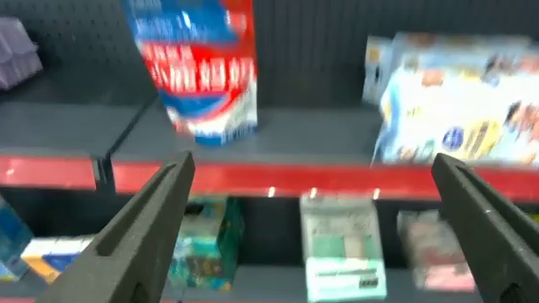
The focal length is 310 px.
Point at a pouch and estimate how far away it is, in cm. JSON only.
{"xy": [197, 66], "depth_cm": 37.1}
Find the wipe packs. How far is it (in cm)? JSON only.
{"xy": [473, 100], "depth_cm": 34.8}
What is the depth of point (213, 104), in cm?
39.7
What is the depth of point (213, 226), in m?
0.570
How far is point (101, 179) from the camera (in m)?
0.404
